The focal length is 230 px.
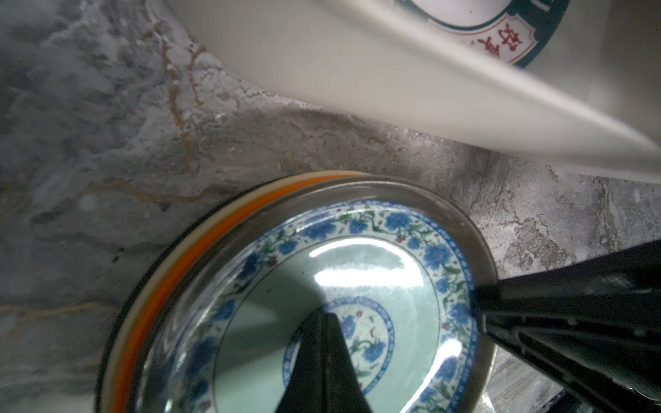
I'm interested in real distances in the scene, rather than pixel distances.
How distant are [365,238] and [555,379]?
0.315 feet

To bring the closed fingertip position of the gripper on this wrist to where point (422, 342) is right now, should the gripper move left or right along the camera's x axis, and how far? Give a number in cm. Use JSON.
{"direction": "right", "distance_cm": 5.1}

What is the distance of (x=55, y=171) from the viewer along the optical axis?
0.073 meters

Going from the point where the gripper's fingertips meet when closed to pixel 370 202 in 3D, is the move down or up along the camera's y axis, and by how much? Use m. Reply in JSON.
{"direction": "up", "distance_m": 0.048}

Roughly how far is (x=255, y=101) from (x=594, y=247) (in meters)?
0.408

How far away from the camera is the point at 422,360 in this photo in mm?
122

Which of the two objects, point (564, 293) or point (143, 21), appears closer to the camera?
point (143, 21)

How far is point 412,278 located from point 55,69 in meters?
0.148

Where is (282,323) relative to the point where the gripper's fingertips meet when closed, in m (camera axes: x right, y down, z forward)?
(-0.017, -0.002, 0.000)

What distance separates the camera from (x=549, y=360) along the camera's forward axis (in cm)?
9.5

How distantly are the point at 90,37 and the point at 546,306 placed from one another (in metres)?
0.185

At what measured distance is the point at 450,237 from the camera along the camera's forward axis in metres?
0.108

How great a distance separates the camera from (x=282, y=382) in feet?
0.326

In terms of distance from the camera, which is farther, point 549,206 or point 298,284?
point 549,206

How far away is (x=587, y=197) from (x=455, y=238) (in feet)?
0.853

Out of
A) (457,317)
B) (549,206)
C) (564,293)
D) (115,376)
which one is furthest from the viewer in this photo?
(549,206)

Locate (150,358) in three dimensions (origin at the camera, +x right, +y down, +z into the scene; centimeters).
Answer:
(-5.3, 4.7, 7.0)

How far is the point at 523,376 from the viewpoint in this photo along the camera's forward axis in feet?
0.823

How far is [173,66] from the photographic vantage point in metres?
0.081

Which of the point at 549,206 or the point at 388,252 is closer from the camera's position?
the point at 388,252

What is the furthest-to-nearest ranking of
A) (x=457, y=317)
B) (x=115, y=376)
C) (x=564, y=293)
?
(x=457, y=317) > (x=564, y=293) > (x=115, y=376)

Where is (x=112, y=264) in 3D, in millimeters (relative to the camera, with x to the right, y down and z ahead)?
(-77, 24, 83)

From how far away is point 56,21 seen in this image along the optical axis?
0.068 meters

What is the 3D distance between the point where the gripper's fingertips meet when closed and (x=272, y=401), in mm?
39

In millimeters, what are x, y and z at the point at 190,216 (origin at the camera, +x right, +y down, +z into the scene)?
(-53, 8, 91)

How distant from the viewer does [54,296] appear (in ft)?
0.256

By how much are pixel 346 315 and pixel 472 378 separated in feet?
0.277
